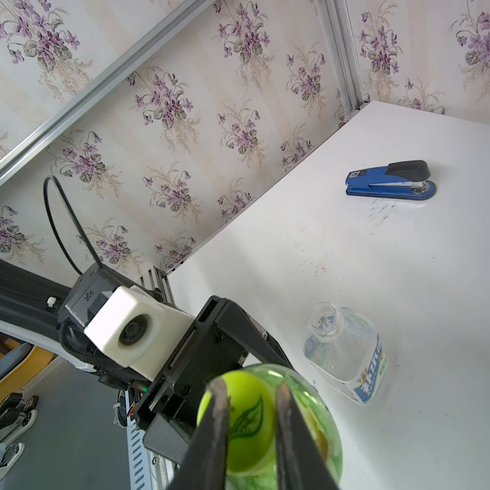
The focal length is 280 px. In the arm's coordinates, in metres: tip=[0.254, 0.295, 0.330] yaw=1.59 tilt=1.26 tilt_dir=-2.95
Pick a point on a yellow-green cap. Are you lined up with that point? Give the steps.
Yellow-green cap: at (253, 415)
Where the gripper would land, going straight down: (248, 400)
Error right in the image ≈ 0.003 m
Error up in the image ≈ -0.005 m
Image right, in the arm's axes = (cos(yaw), sin(yaw)) = (cos(1.59), sin(1.59)) = (-0.019, 1.000)
Image up, in the arm's axes = (-sin(yaw), cos(yaw)) = (-1.000, -0.019)
Move = error right × image right + error up × image up = 0.003 × (-0.019, 1.000) + (-0.005) × (-1.000, -0.019) = (0.005, 0.003) m
New position = tip + move = (0.254, 0.295) + (0.005, 0.003) = (0.259, 0.298) m
Length of the move = √(0.005² + 0.003²) = 0.006 m
Lined up (within 0.02 m)? 0.006 < 0.02, so yes
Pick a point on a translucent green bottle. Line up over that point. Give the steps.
Translucent green bottle: at (250, 383)
Where the gripper would land, going straight down: (248, 400)
Error right in the image ≈ 0.002 m
Error up in the image ≈ 0.004 m
Image right, in the arm's axes = (cos(yaw), sin(yaw)) = (cos(1.59), sin(1.59)) = (-0.019, 1.000)
Image up, in the arm's axes = (-sin(yaw), cos(yaw)) = (-1.000, -0.019)
Move = error right × image right + error up × image up = 0.002 × (-0.019, 1.000) + 0.004 × (-1.000, -0.019) = (-0.004, 0.002) m
New position = tip + move = (0.254, 0.295) + (-0.004, 0.002) = (0.250, 0.297) m
Length of the move = √((-0.004)² + 0.002²) = 0.004 m
Lined up before moving (within 0.02 m)? 0.004 < 0.02, so yes
